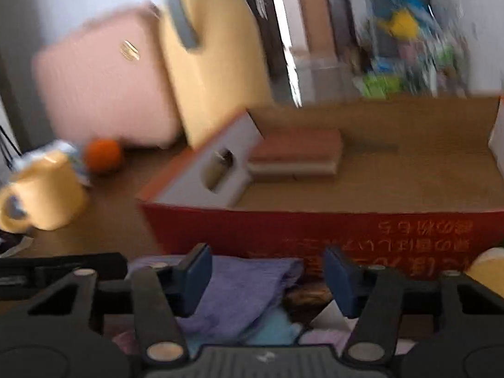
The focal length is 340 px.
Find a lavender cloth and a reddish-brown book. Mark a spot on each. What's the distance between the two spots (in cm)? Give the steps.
Lavender cloth: at (244, 288), depth ≈ 19.4 cm
Reddish-brown book: at (306, 152), depth ≈ 37.3 cm
Difference in the image plane ≈ 10.5 cm
Depth difference = 37.3 - 19.4 = 17.9 cm
Straight-line distance = √(difference in the image plane² + depth difference²) = √(10.5² + 17.9²) = 20.8 cm
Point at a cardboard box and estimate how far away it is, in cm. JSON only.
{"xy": [434, 182], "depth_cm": 32.4}
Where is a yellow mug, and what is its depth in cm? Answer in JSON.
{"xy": [50, 194], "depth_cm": 38.8}
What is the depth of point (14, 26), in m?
3.000
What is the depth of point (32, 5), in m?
2.818
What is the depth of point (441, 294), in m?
0.081
